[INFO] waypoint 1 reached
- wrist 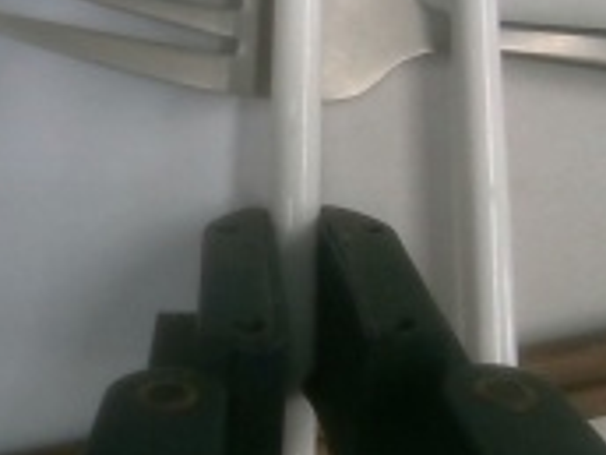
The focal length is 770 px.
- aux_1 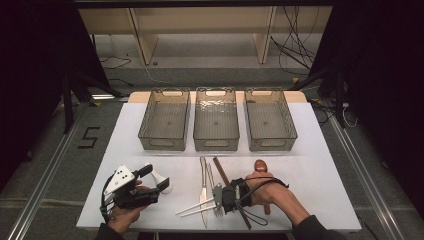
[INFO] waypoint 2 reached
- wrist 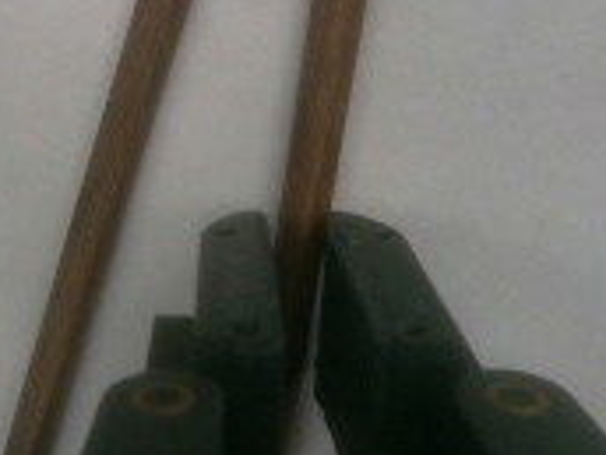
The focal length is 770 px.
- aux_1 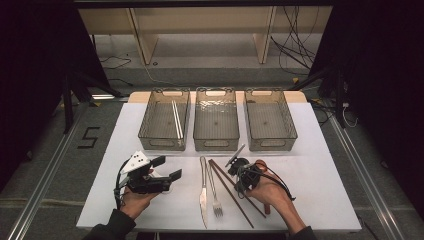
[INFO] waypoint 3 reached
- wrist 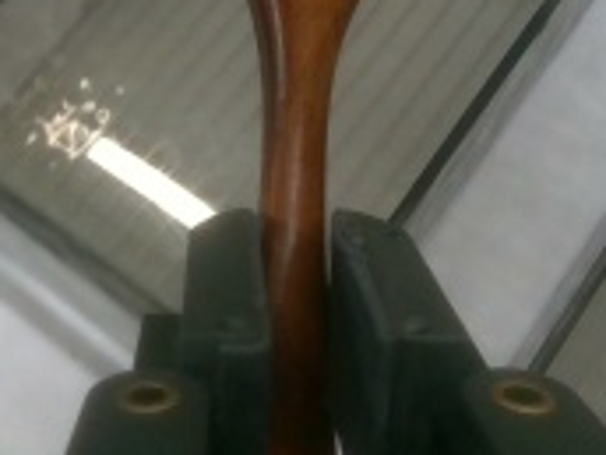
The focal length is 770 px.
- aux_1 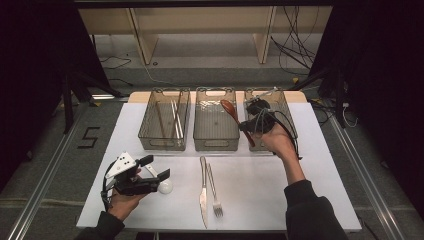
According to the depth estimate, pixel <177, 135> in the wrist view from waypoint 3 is 26 cm from the camera.
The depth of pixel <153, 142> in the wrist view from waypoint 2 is 11 cm.
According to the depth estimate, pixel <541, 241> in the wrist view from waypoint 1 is 12 cm from the camera.
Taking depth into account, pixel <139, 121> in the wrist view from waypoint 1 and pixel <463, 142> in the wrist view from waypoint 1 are 5 cm apart.
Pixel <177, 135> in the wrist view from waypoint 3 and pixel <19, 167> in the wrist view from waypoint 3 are 6 cm apart.
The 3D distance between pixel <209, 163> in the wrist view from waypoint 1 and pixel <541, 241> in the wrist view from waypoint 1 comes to 5 cm.
